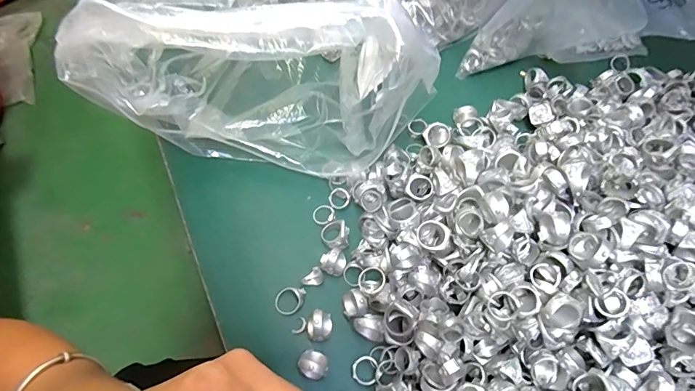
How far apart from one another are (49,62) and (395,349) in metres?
1.423

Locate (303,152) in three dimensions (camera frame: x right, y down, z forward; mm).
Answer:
(-47, -46, 436)

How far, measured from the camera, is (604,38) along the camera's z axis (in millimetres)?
501

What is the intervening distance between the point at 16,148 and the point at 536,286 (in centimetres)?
142.4

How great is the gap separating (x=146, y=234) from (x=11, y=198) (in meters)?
0.409

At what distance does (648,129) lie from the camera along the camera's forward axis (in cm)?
39.0

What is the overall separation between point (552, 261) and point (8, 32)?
168.8 centimetres

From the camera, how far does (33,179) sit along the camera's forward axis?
116.6cm

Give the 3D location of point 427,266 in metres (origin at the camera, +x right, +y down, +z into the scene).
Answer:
(0.071, 0.063, 0.362)

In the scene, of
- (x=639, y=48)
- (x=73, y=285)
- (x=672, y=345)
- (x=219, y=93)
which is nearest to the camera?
(x=672, y=345)

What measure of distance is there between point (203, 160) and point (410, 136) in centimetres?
21.9

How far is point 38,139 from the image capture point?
120.9 centimetres

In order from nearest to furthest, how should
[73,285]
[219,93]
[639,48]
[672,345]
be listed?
[672,345], [219,93], [639,48], [73,285]

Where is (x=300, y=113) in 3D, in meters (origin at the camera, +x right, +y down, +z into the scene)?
(-0.044, -0.077, 0.383)

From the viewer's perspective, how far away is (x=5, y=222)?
1.125 metres

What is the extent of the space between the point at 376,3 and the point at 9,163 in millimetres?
1345

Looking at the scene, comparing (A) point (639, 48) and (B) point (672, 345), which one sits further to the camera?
(A) point (639, 48)

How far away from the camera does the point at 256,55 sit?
27.9cm

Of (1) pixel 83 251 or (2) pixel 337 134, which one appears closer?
(2) pixel 337 134

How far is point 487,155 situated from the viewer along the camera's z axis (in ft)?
1.264

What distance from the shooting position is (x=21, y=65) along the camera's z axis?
127.0 centimetres

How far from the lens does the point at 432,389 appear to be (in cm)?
31.3
